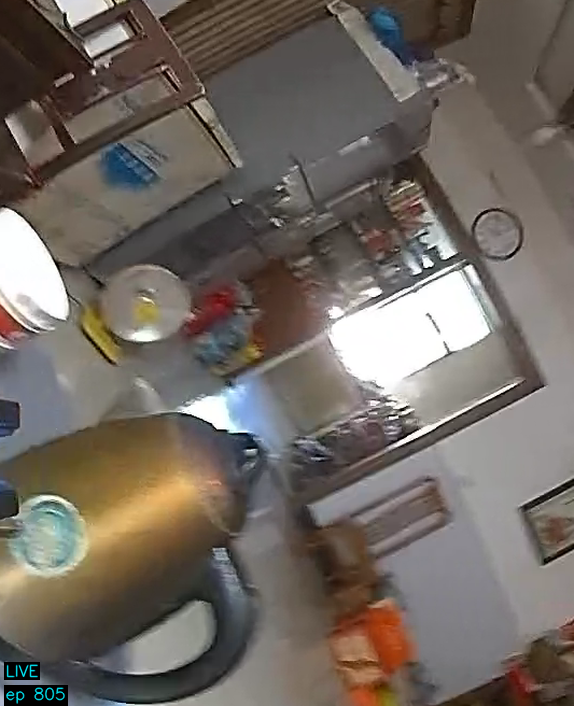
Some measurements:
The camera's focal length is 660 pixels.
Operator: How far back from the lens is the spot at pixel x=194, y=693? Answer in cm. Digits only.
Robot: 41
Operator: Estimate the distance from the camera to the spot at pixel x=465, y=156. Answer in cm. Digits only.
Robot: 458
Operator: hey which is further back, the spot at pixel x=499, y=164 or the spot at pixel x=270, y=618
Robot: spot at pixel x=499, y=164
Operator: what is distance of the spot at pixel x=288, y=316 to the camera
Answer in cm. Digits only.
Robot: 470
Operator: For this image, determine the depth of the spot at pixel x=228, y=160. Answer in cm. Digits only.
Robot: 257
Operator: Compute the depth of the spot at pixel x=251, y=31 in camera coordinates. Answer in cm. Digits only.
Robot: 284
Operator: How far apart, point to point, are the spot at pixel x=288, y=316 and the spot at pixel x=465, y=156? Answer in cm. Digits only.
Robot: 178
